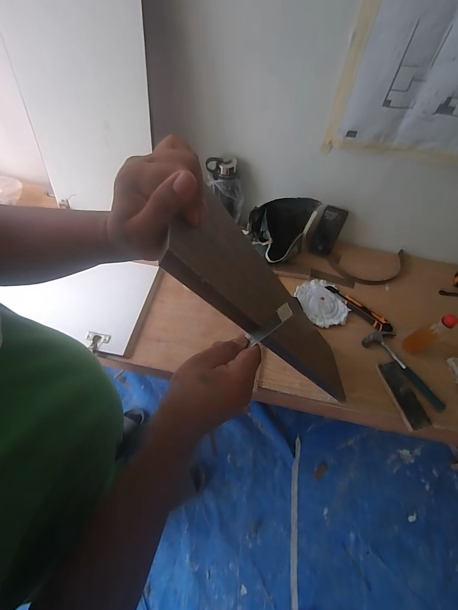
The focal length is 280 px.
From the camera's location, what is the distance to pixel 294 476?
1117 mm

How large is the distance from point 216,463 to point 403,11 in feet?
4.611

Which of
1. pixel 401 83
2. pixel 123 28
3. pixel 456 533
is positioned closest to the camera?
pixel 401 83

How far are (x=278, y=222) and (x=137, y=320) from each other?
518mm

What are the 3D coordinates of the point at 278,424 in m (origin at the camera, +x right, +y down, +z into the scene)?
(0.225, 0.539, 1.245)

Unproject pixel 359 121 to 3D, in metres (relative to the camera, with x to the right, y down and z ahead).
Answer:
(0.325, -0.458, 0.689)

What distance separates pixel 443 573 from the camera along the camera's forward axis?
101.5 centimetres

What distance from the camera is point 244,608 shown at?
93.0 cm

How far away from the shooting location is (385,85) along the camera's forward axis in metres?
0.624

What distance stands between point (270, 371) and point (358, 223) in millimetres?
588

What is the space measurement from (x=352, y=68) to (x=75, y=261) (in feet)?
2.326

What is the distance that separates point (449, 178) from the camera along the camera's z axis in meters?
0.750

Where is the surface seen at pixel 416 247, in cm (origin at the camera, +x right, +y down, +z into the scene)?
(64.8, -19.9, 95.6)

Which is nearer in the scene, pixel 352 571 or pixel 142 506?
pixel 142 506

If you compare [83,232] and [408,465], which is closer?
[83,232]

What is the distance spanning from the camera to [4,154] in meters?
1.122

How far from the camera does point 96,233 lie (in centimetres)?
30.2

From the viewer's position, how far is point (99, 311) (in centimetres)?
78.3

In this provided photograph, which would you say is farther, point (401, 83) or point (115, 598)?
point (401, 83)

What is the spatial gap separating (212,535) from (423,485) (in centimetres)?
88.0

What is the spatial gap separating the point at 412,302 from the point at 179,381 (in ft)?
3.054

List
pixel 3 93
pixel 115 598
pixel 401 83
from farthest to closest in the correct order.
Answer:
1. pixel 3 93
2. pixel 401 83
3. pixel 115 598

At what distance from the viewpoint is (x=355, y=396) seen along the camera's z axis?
0.749 metres
